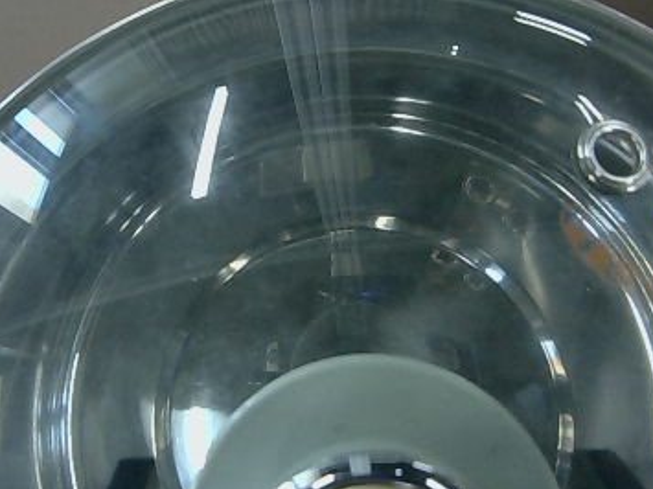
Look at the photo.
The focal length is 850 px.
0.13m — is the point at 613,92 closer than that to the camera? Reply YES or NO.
NO

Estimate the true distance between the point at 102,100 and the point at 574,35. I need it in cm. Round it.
11cm

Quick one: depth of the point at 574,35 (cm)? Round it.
19cm

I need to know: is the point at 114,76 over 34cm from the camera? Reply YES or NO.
NO

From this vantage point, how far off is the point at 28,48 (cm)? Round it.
33cm

